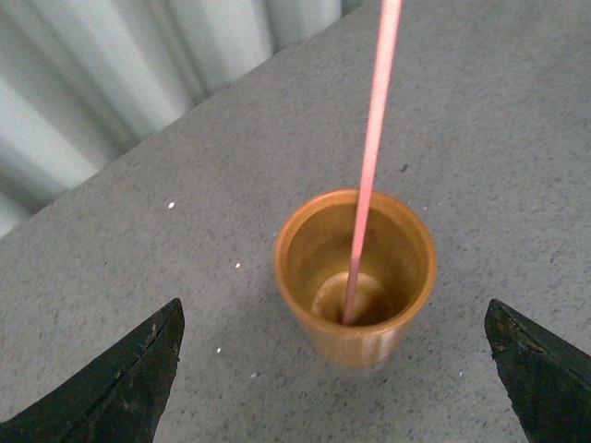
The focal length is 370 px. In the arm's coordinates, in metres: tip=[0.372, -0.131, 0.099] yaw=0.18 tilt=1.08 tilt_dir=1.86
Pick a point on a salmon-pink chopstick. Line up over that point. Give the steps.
Salmon-pink chopstick: pixel (382, 78)
Going straight down, the gripper lands at: (356, 395)
Gap right in the image ≈ 0.028 m
Gap up in the image ≈ 0.111 m
Image right, in the arm's axes = (cos(yaw), sin(yaw)) = (cos(0.18), sin(0.18)) = (0.984, 0.179)
Image up, in the arm's axes = (-sin(yaw), cos(yaw)) = (-0.179, 0.984)
Move = gap right × image right + gap up × image up = 0.028 × (0.984, 0.179) + 0.111 × (-0.179, 0.984) = (0.008, 0.114) m
Goal = tip + move = (0.372, -0.131) + (0.008, 0.114) = (0.380, -0.017) m
Length of the move = √(0.008² + 0.114²) = 0.114 m
Lined up to begin with (within 0.02 m)? 0.114 ≥ 0.02, so no
